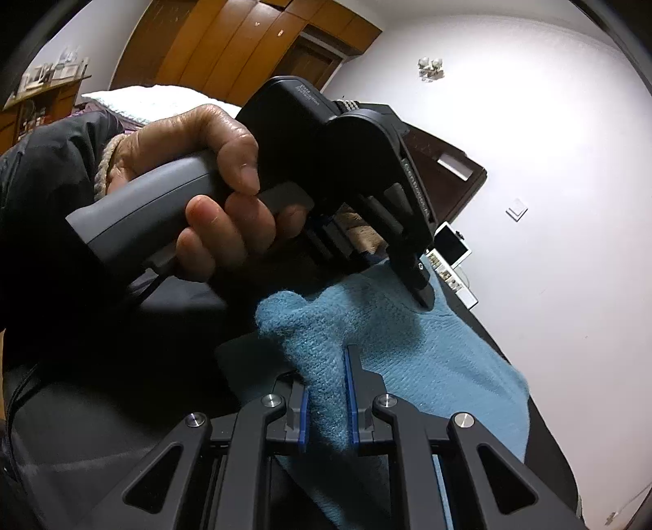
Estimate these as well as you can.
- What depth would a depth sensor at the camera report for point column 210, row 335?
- 15.3 centimeters.
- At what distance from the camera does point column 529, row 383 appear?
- 75.7 centimeters.
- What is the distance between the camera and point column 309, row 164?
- 13.9 centimeters.
